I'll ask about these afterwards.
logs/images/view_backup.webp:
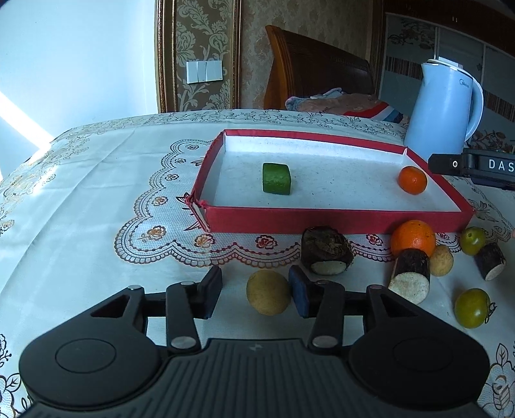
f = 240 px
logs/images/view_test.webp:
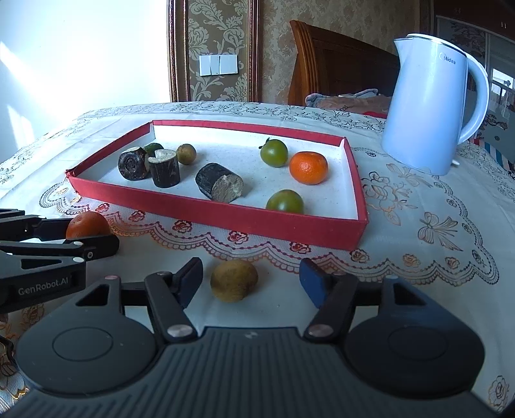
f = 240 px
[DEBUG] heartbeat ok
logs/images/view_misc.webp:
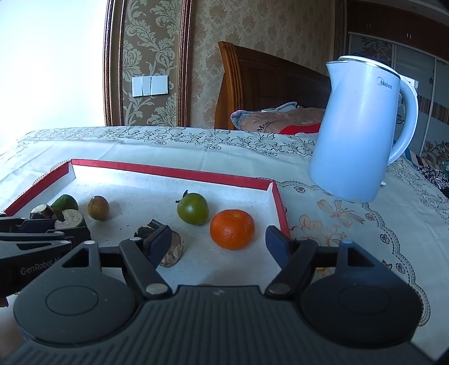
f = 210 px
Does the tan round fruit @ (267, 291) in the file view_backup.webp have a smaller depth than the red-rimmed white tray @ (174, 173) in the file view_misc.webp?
yes
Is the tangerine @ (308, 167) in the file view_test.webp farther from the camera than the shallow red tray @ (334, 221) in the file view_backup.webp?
yes
